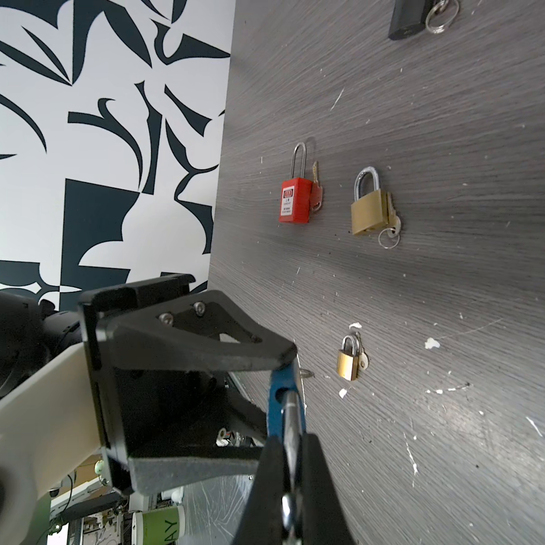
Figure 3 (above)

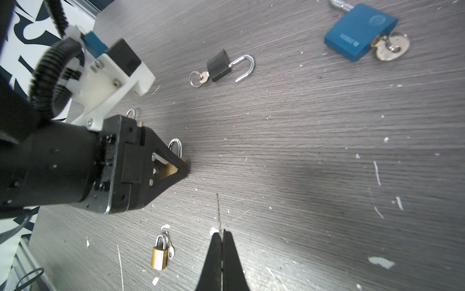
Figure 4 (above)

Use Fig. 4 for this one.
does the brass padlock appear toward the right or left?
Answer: left
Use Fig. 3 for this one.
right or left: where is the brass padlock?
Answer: right
